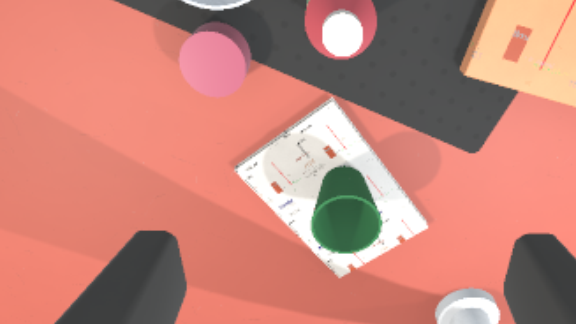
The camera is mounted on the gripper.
How far does the arm still need to advance before the fingertips are even with the cylinder at column 215, row 60? In cm, please. 38.4 cm
Estimate how far the cylinder at column 215, row 60 sits to the left or right of the gripper tips. In cm, please. Left: 11.8 cm
gripper axis vs pixel column 302, row 78: inside 4.3 cm? Reply YES or NO. NO
Side offset from my fingertips to pixel column 347, row 37? In cm, please. Right: 0.5 cm
distance from fingertips to the bottle at column 340, row 14? In cm, please. 28.7 cm
